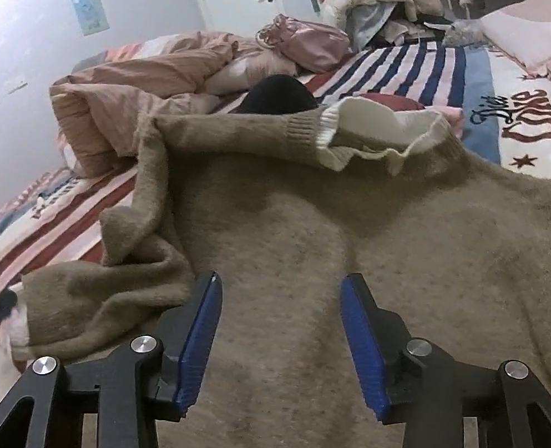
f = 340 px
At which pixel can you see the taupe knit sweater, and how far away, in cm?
(x=396, y=239), 29.9 cm
